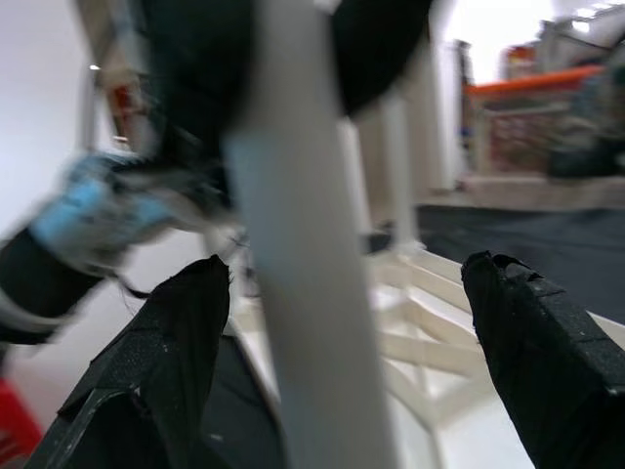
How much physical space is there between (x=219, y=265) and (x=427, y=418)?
1.074 feet

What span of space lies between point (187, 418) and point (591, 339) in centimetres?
7.4

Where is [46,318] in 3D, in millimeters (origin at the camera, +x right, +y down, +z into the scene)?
(-167, 56, 250)

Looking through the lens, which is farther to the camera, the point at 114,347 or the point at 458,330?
the point at 458,330

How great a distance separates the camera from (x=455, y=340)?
0.448 metres

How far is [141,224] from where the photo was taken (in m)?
0.235

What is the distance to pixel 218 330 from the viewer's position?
9.3 centimetres

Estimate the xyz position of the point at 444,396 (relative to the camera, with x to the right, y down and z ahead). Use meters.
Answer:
(0.125, 0.155, 0.365)

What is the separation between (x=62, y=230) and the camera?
0.762ft

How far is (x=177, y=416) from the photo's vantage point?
0.071 metres

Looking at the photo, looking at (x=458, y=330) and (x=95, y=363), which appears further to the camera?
(x=458, y=330)

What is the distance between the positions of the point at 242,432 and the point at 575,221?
786mm

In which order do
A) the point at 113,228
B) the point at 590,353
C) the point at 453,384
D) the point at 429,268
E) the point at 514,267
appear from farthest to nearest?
the point at 429,268
the point at 453,384
the point at 113,228
the point at 514,267
the point at 590,353

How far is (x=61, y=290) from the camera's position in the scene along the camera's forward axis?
0.812ft

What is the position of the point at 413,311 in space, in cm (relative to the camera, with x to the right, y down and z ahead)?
(13.3, 10.6, 51.0)

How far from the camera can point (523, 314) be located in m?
0.076

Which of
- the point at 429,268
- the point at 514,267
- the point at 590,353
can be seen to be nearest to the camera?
the point at 590,353

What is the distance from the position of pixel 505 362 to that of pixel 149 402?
2.73 inches

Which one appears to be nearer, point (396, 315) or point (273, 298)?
point (273, 298)

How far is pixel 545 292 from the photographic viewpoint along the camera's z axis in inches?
3.07

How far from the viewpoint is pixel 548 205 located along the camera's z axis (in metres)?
1.044

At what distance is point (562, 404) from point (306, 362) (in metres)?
0.053
